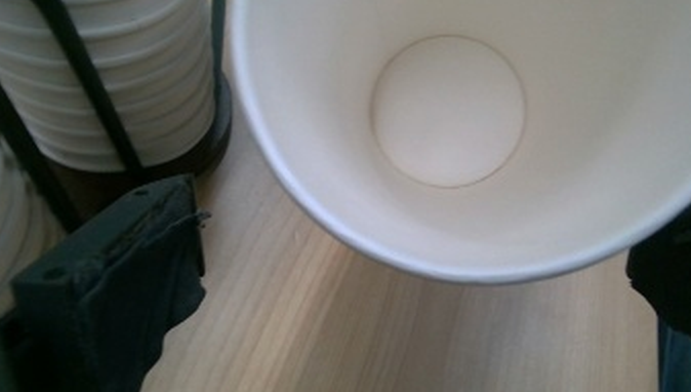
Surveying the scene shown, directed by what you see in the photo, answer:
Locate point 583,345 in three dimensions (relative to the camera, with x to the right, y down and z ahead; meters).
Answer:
(0.126, 0.079, 0.230)

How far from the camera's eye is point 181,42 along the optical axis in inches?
6.75

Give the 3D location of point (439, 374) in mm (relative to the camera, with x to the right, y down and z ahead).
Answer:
(45, 84, 209)

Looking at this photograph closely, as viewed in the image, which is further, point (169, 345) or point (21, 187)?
point (169, 345)

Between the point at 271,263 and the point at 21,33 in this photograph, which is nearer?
the point at 21,33

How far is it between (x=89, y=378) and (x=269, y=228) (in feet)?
0.539

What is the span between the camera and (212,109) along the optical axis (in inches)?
9.11

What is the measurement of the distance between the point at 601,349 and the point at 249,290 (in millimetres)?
186

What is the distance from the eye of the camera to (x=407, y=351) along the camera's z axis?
212 millimetres

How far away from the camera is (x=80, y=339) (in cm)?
6.2

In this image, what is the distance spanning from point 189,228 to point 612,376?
9.26 inches

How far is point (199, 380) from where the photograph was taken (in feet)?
0.622

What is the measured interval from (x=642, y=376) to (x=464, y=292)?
10.5 cm

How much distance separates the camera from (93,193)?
0.676 feet

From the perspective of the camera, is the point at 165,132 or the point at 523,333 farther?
the point at 523,333

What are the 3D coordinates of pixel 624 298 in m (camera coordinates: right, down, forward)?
(0.161, 0.059, 0.249)

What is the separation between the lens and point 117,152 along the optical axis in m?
0.192

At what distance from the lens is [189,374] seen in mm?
190

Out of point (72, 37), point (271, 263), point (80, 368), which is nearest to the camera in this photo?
point (80, 368)

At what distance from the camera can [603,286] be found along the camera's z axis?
0.250m

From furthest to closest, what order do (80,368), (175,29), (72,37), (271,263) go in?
(271,263) → (175,29) → (72,37) → (80,368)

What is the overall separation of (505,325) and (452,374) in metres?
0.040

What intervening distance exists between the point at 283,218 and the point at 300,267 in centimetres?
2.7
